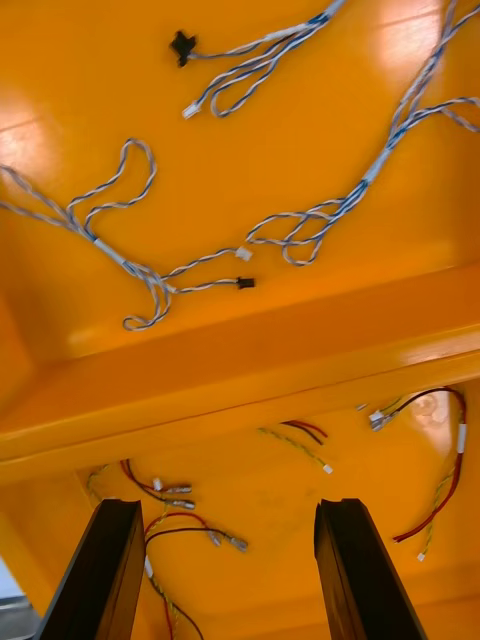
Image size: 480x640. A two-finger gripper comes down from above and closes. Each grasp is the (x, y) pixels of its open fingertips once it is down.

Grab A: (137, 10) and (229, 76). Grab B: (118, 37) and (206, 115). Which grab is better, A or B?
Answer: A

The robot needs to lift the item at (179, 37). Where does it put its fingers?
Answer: [[152, 31], [209, 70]]

